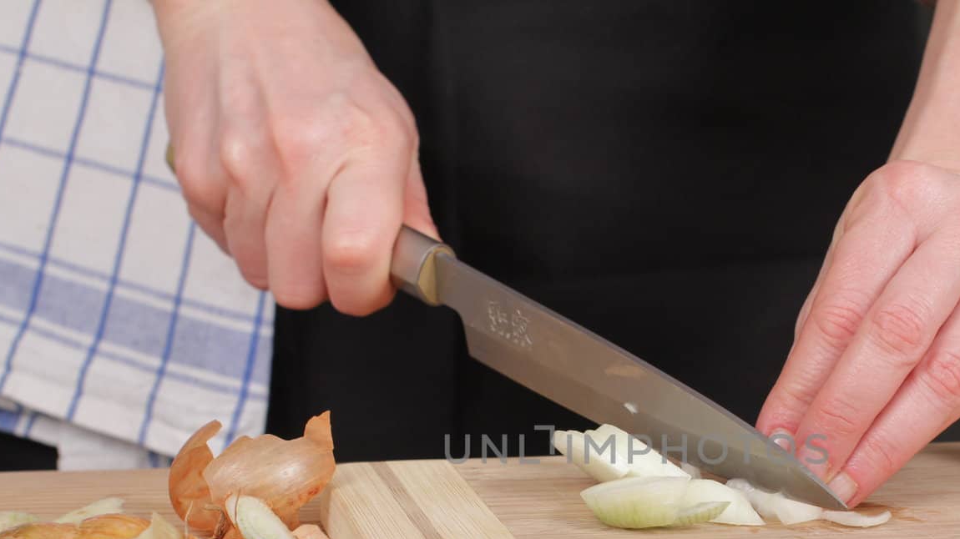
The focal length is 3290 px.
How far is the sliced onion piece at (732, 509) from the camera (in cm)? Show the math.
Edges: (687, 489), (763, 524)
Physical span ≈ 3.0 cm
Apparent span = √((763 − 687)² + (524 − 489)²) = 84 px
Depth = focal length × physical span ÷ apparent span = 3290 × 3.0 ÷ 84 = 117.5 cm
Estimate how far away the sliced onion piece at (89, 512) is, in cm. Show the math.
Edges: (54, 519), (123, 503)
Physical span ≈ 2.6 cm
Apparent span = √((123 − 54)² + (519 − 503)²) = 71 px
Depth = focal length × physical span ÷ apparent span = 3290 × 2.6 ÷ 71 = 120.5 cm
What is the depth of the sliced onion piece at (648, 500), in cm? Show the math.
Edges: (582, 499), (733, 499)
Physical span ≈ 5.3 cm
Apparent span = 733 − 582 = 151 px
Depth = focal length × physical span ÷ apparent span = 3290 × 5.3 ÷ 151 = 115.5 cm
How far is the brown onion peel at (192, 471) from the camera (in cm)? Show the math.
Edges: (208, 422), (209, 536)
Physical span ≈ 4.1 cm
Apparent span = √((209 − 208)² + (536 − 422)²) = 114 px
Depth = focal length × physical span ÷ apparent span = 3290 × 4.1 ÷ 114 = 118.3 cm
